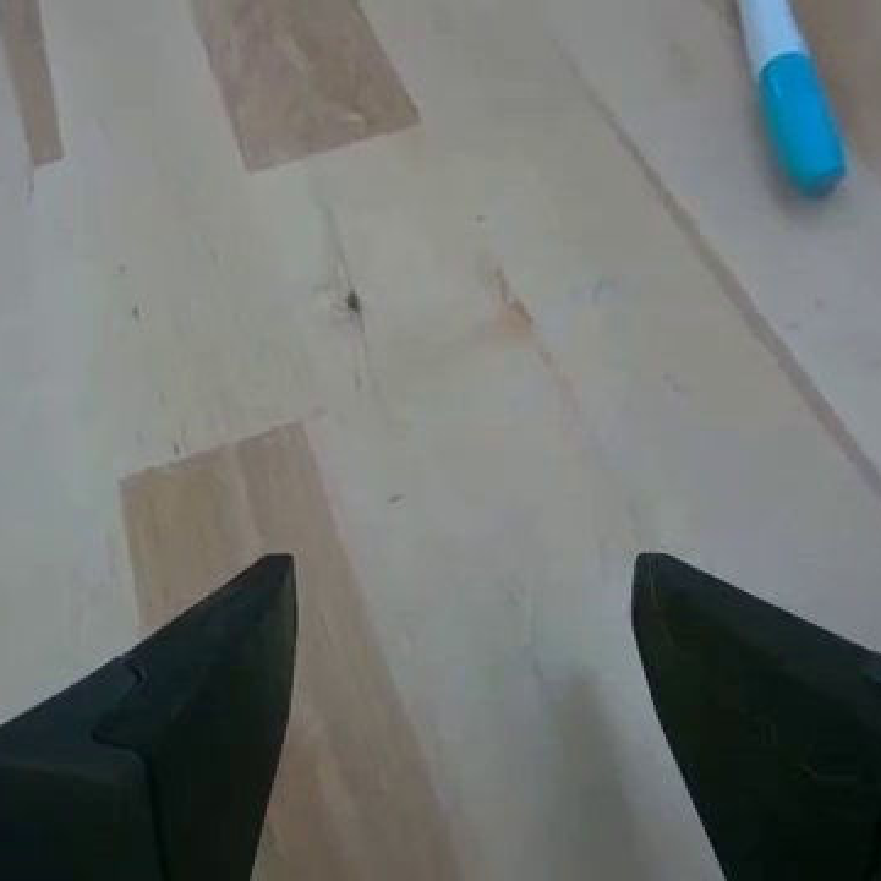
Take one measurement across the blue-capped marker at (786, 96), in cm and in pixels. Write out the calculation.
Real size ≈ 1.3 cm
Endpoints: (763, 104), (821, 84)
Apparent size = sqrt((821 - 763)^2 + (104 - 84)^2) = 61 px
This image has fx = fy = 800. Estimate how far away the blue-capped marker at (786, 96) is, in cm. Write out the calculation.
Distance from the camera = focal length * real size / apparent size = 800 * 1.3 / 61 = 17.0 cm
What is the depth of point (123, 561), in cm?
14.8
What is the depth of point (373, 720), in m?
0.130
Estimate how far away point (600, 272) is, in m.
0.172
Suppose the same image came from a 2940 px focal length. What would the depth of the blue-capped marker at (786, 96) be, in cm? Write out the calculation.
Distance from the camera = focal length * real size / apparent size = 2940 * 1.3 / 61 = 62.7 cm
